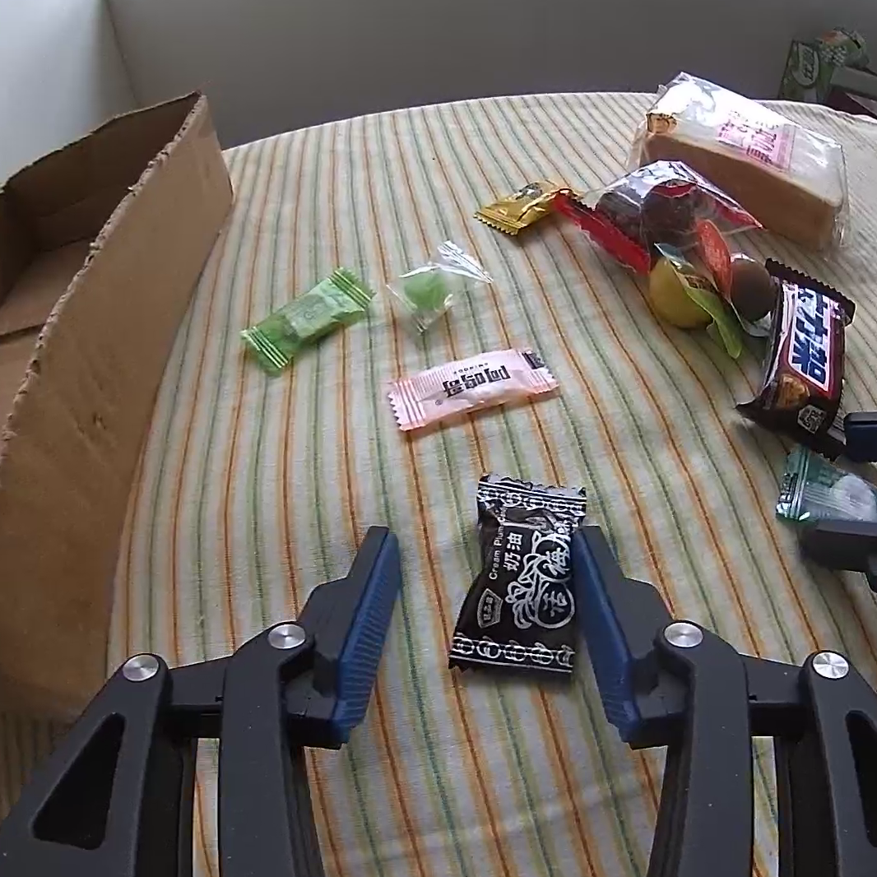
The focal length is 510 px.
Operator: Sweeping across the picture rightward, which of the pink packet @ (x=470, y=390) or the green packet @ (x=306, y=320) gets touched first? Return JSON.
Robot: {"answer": "the green packet"}
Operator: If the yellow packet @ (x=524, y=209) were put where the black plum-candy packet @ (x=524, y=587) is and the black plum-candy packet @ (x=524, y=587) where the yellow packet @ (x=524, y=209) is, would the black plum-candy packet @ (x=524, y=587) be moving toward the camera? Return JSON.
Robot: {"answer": "no"}
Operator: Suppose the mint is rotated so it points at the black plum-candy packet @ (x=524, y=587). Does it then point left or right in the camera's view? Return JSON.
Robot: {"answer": "left"}
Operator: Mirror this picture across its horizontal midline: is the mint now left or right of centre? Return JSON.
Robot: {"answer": "right"}
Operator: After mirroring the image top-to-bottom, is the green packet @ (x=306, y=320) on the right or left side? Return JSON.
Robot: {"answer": "left"}
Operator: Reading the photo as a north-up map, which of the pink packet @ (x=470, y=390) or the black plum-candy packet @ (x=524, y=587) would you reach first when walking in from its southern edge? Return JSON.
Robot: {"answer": "the black plum-candy packet"}
